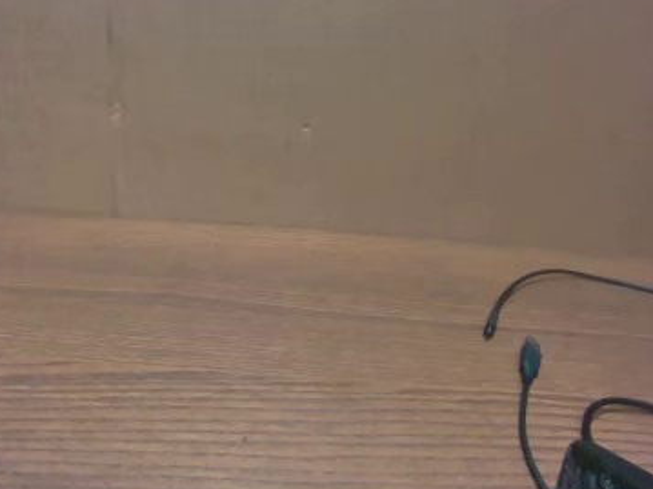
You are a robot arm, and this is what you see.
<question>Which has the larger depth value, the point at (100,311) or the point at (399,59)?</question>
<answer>The point at (399,59)</answer>
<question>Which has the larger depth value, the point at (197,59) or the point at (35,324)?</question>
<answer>The point at (197,59)</answer>
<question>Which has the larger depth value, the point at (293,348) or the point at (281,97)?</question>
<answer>The point at (281,97)</answer>
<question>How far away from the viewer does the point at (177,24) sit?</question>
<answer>0.551 m</answer>
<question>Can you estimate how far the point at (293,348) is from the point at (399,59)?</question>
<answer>0.302 m</answer>
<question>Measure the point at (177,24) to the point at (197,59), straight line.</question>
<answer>0.036 m</answer>
